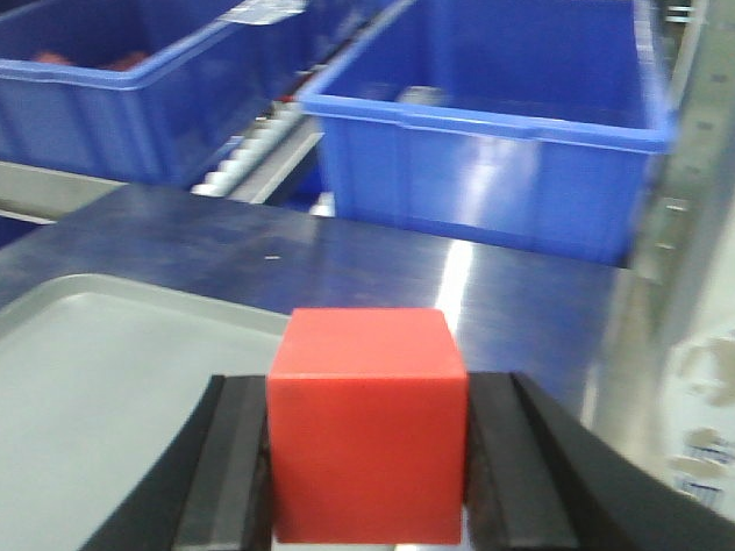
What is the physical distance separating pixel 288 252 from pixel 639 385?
0.333 metres

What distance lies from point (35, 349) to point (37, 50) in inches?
25.53

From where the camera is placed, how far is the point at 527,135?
0.514m

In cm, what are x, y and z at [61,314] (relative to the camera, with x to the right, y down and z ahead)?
(-25.2, 3.2, 48.2)

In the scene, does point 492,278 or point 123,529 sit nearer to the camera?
point 123,529

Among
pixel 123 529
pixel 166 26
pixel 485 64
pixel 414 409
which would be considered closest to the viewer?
pixel 123 529

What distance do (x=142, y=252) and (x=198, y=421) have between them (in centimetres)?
51.4

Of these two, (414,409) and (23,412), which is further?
(23,412)

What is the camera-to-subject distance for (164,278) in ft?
1.760

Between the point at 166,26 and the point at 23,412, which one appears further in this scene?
the point at 166,26

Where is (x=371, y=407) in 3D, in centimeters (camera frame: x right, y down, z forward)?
(0.1, 2.2, 9.8)

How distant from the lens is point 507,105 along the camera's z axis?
926mm

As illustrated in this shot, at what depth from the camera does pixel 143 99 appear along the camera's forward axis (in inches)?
26.16

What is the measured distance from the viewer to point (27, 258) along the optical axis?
22.52 inches

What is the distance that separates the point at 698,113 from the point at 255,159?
563 millimetres

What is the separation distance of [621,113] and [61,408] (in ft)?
2.531

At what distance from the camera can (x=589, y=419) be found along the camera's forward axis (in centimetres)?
40.6

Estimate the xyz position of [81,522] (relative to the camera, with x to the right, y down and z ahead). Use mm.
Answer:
(-162, 140, 336)

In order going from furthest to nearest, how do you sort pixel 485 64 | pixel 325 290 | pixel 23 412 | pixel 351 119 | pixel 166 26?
pixel 166 26
pixel 485 64
pixel 351 119
pixel 325 290
pixel 23 412

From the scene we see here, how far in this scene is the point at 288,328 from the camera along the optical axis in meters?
0.116

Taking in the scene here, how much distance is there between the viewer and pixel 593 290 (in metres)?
0.534

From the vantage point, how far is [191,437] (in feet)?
0.320

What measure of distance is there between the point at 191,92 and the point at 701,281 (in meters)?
0.715
